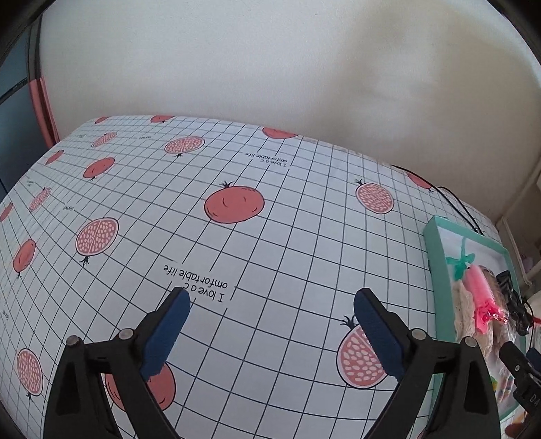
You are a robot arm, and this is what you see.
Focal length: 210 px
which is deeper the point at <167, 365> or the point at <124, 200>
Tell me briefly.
The point at <124, 200> is the farther one.
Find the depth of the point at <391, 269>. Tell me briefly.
Depth: 0.198m.
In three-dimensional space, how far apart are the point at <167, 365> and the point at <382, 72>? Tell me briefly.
About 0.538m, straight-line.
